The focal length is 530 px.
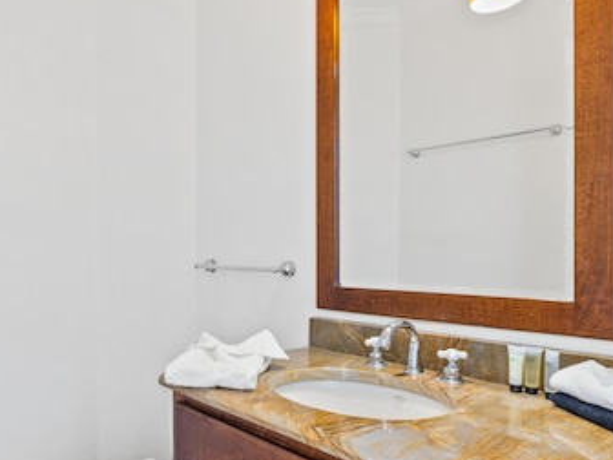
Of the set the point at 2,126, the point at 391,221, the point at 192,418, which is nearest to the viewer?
the point at 192,418

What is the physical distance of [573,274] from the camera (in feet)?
3.67

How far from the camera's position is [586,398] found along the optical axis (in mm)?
936

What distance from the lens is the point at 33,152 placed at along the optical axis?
1921 mm

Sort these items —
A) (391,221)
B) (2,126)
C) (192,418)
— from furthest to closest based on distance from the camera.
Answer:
(2,126)
(391,221)
(192,418)

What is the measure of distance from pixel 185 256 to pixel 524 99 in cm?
128

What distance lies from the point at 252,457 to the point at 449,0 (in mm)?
1159

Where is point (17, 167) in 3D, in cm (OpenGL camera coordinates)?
(-108, 23, -188)

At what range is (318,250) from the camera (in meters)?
1.61

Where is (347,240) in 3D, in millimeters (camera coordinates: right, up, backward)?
(110, -33, -1563)

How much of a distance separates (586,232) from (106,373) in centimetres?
174

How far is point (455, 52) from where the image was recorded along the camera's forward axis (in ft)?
4.53

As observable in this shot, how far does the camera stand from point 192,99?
6.69 feet

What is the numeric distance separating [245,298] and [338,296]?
43 centimetres

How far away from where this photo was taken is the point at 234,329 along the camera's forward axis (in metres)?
1.86

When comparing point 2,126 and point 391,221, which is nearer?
point 391,221

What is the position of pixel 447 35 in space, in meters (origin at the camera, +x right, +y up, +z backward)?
(0.34, 0.47, -1.40)

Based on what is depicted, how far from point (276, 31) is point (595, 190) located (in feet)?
3.63

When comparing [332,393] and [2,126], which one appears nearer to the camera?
[332,393]

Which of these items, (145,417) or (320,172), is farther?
(145,417)

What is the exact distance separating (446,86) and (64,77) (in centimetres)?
145

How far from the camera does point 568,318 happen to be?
1.11 m

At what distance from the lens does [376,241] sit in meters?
1.51
